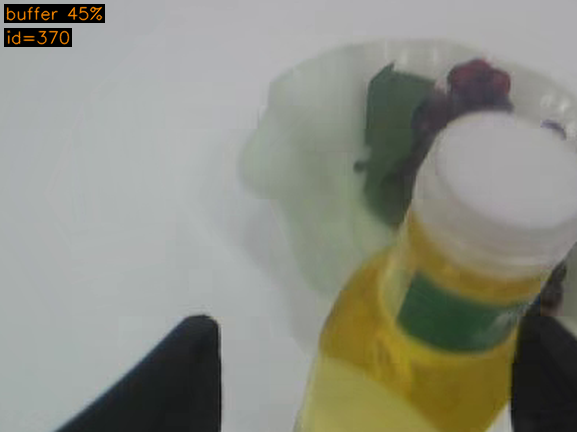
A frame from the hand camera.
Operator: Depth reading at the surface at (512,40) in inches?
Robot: It's roughly 21.5 inches from the lens.
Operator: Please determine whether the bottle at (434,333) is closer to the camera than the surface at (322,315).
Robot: Yes
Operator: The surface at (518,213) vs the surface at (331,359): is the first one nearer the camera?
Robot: Yes
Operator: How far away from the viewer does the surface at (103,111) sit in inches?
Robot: Its depth is about 17.8 inches.
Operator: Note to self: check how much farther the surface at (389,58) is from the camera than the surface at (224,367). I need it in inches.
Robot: Roughly 3.3 inches.
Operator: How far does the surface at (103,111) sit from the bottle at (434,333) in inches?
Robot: approx 12.3 inches
